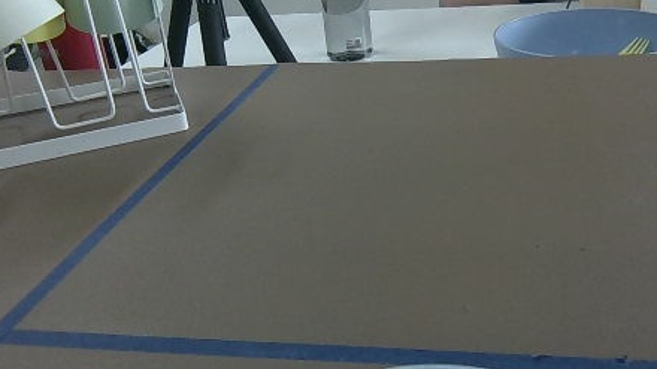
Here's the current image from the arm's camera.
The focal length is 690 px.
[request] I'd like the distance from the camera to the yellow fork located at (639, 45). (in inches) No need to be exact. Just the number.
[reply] 30
